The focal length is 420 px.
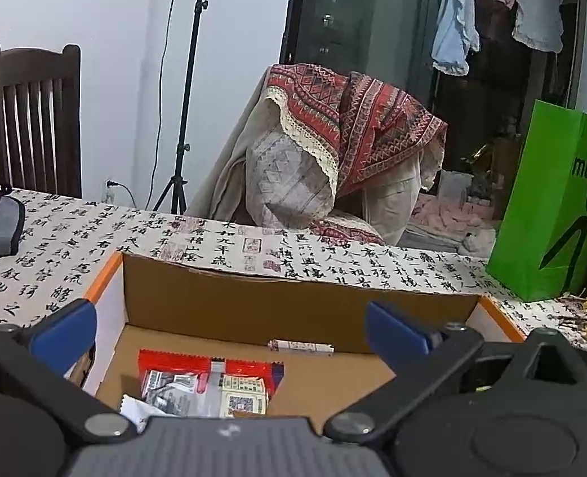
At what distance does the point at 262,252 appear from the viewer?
532mm

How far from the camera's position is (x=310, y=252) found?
1.849 ft

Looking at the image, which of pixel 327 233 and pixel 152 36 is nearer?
pixel 327 233

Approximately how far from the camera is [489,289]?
0.555 m

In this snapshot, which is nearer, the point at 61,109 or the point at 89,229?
the point at 89,229

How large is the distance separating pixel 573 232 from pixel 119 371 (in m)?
0.593

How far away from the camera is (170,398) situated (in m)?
0.224

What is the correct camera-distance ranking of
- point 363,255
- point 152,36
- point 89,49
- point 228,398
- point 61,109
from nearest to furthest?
point 228,398 → point 363,255 → point 61,109 → point 89,49 → point 152,36

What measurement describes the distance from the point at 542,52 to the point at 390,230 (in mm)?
2803

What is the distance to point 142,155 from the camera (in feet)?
5.536

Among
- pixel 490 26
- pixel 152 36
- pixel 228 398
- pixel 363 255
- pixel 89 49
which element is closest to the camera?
pixel 228 398

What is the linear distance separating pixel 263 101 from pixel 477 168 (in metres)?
3.028

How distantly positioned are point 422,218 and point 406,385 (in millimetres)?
3161

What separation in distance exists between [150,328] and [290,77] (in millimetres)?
925

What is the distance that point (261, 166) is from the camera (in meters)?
1.057

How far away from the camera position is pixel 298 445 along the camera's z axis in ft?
0.196

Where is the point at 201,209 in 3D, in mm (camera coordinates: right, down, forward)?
(-279, -87, 1259)

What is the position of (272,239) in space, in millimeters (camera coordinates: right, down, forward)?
(-29, 1, 579)

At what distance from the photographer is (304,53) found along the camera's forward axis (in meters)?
1.796

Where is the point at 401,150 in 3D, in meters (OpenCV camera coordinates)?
(0.293, -0.227, 1.084)

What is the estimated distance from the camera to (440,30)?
2.234 metres

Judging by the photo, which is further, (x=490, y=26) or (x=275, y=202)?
(x=490, y=26)

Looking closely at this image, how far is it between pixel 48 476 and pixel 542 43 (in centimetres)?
337.3
